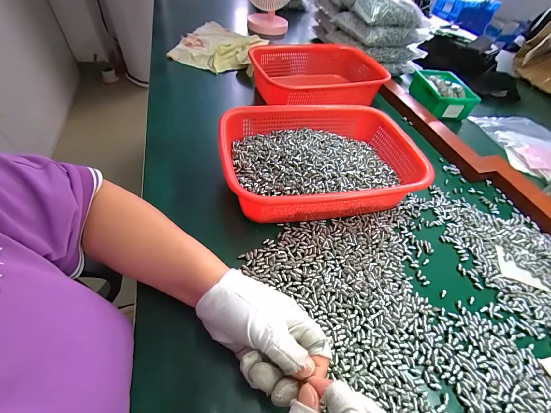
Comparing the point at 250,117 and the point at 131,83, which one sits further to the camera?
the point at 131,83

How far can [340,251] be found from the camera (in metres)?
0.341

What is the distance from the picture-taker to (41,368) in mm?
171

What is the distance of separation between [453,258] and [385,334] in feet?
0.526

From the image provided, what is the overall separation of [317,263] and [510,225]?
302 millimetres

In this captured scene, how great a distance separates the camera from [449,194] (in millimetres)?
436

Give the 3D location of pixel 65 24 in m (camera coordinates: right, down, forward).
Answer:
(-1.341, -1.158, 1.661)

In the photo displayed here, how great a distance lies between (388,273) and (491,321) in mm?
120

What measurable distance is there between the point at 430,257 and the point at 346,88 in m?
0.357

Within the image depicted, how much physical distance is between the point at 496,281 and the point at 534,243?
0.100 meters

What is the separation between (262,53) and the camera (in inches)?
23.56

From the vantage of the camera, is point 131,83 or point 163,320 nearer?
point 163,320

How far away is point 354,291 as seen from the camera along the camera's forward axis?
0.302 m

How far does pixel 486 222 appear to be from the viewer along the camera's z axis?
39.2 centimetres

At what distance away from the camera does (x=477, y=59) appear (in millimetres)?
877

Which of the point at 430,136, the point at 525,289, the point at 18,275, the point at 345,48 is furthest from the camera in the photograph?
the point at 345,48

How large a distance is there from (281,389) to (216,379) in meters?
0.088

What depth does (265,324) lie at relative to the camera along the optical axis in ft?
0.666

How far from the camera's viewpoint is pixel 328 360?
8.19 inches

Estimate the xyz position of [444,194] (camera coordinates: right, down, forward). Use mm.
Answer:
(282, -20, 435)

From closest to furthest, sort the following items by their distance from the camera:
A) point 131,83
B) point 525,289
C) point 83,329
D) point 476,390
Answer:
point 83,329 → point 476,390 → point 525,289 → point 131,83

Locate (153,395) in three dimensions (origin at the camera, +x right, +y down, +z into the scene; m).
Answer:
(-0.105, 0.162, 0.224)

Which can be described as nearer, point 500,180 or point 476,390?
point 476,390
